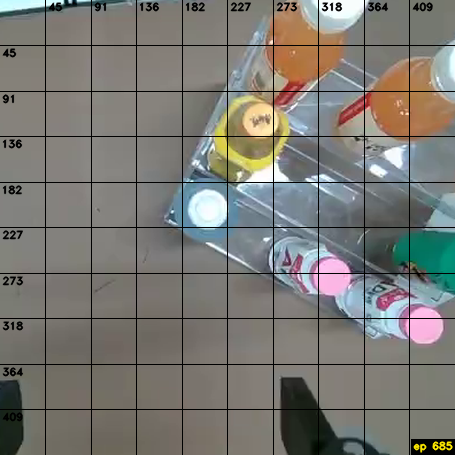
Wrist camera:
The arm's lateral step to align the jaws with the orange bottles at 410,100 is 174 millimetres to the right.
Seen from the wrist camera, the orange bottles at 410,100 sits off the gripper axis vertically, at 125 millimetres up.
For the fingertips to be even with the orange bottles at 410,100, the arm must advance 178 millimetres.
